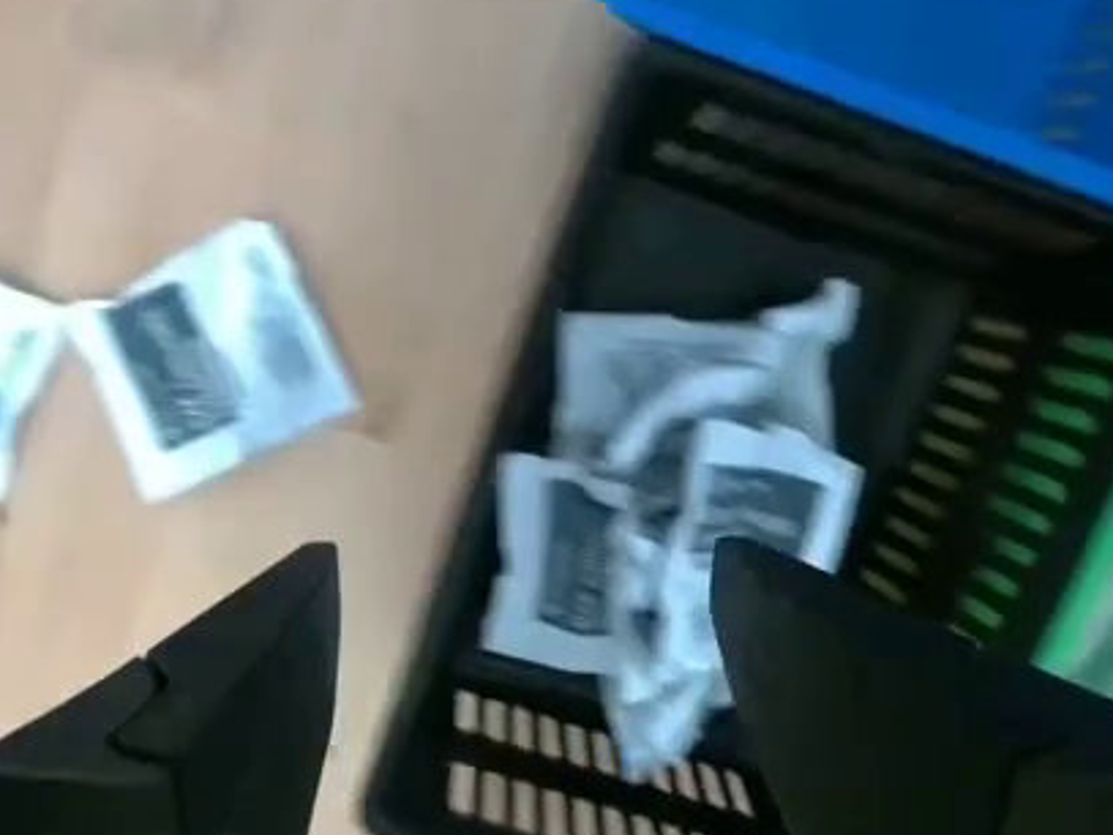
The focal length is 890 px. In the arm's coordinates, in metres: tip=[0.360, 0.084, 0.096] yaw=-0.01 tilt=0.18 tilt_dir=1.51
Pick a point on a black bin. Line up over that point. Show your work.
Black bin: pixel (759, 326)
Going straight down, the gripper lands at: (493, 471)
Error right in the image ≈ 0.063 m
Error up in the image ≈ 0.024 m
Image right, in the arm's axes = (cos(yaw), sin(yaw)) = (cos(-0.01), sin(-0.01)) = (1.000, -0.010)
Image up, in the arm's axes = (-sin(yaw), cos(yaw)) = (0.010, 1.000)
Move = error right × image right + error up × image up = 0.063 × (1.000, -0.010) + 0.024 × (0.010, 1.000) = (0.063, 0.023) m
Goal = tip + move = (0.360, 0.084) + (0.063, 0.023) = (0.423, 0.107) m
Distance to move = √(0.063² + 0.023²) = 0.067 m
Lined up already (within 0.02 m)? 0.067 ≥ 0.02, so no
